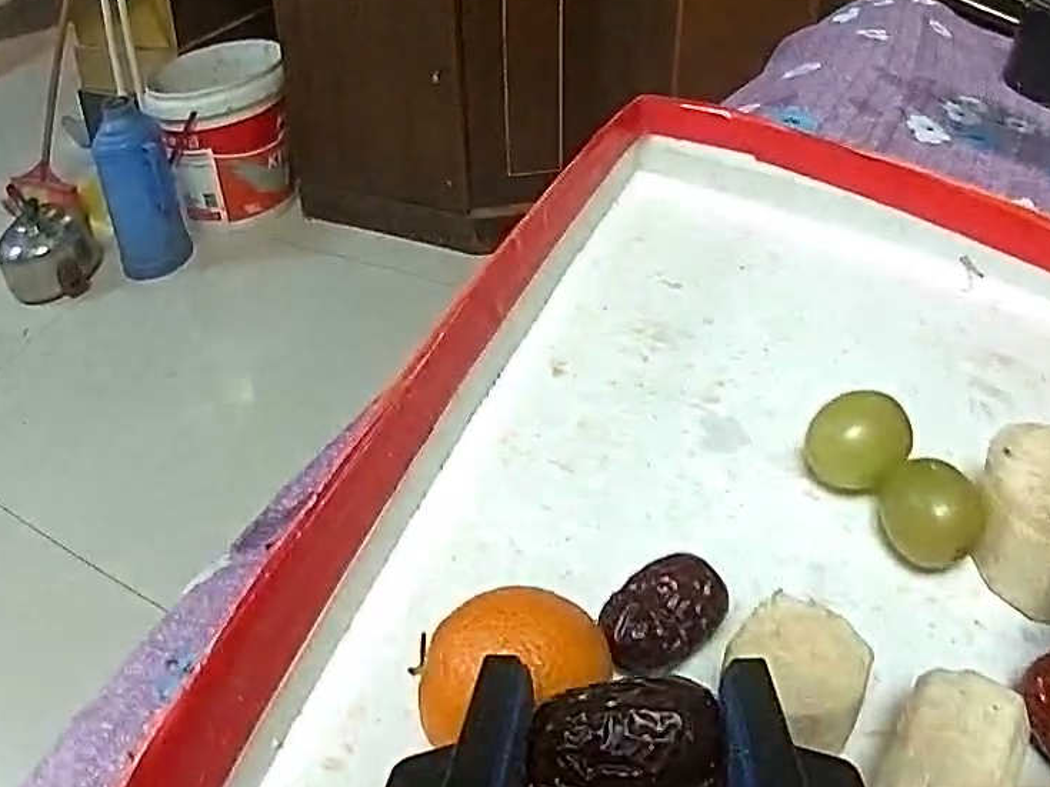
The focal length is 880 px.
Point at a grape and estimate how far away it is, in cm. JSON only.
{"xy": [860, 432], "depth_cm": 19.7}
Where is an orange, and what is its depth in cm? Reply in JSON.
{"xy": [559, 644], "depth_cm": 13.9}
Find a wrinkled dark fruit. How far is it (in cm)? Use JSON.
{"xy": [670, 606], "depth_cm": 16.3}
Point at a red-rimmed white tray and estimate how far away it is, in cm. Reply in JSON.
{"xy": [615, 393], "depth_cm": 22.5}
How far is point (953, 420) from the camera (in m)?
0.23
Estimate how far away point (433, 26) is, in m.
1.31
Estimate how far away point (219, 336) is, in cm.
145.1
